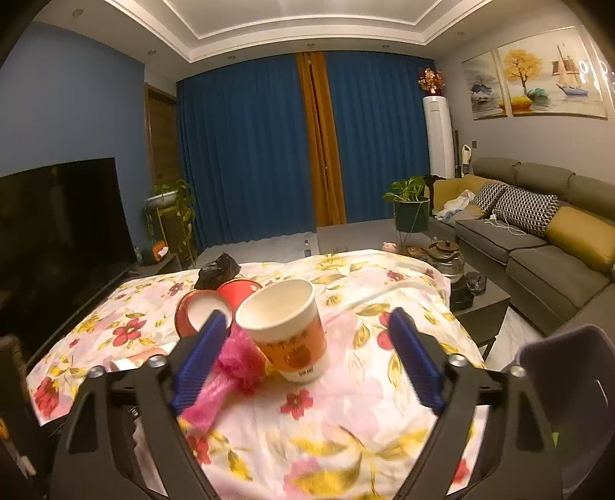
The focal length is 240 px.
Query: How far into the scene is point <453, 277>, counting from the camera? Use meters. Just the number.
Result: 0.66
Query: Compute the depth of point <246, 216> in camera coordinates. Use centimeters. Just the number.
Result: 296
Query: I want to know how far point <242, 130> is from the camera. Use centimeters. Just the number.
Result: 259
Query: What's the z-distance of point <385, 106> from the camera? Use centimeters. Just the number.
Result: 250
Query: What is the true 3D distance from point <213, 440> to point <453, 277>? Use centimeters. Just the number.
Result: 76
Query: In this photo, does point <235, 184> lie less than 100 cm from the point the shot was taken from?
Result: No
